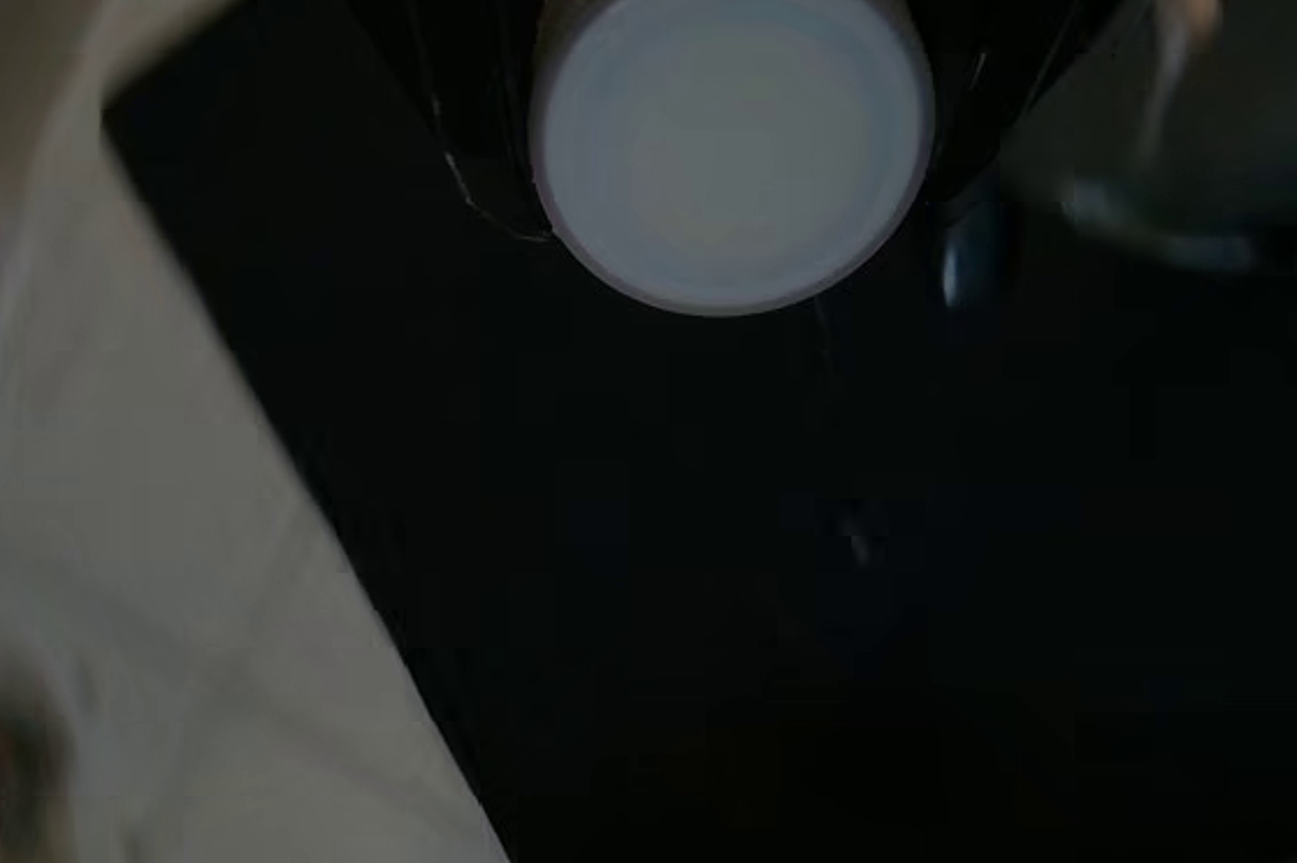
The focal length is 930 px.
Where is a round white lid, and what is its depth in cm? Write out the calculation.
Pixel: (734, 133)
Opposite edges: (534, 135), (929, 135)
Size in the image = 929 − 534 = 395 px
Actual size ≈ 3.4 cm
Depth = focal length × actual size / size in the image = 930 × 3.4 / 395 = 8.0 cm
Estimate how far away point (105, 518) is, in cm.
78.7
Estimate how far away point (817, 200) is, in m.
0.083
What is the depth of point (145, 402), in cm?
77.6
